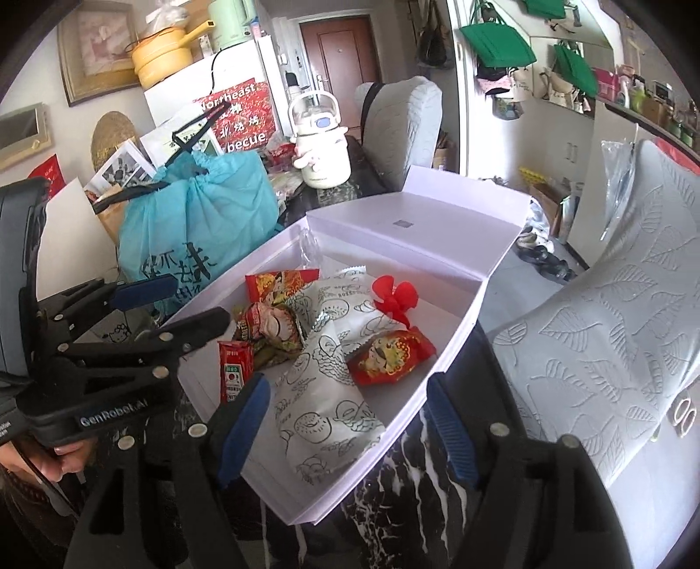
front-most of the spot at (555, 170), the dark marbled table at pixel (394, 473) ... The dark marbled table at pixel (394, 473).
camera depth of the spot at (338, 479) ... 0.121 m.
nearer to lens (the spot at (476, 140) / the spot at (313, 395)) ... The spot at (313, 395).
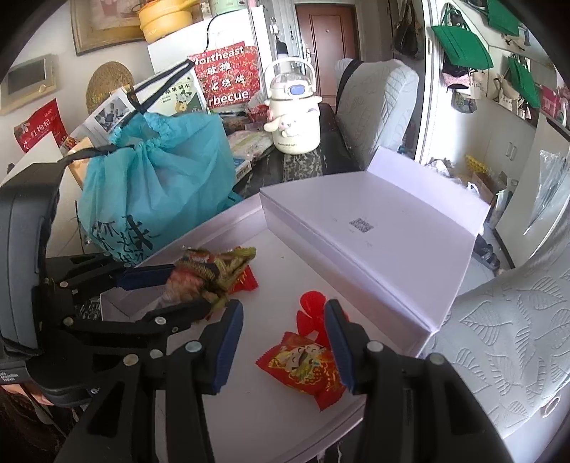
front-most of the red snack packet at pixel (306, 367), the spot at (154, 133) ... The red snack packet at pixel (306, 367).
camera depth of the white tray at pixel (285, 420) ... 0.137 m.
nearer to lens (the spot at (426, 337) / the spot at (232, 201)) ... The spot at (426, 337).
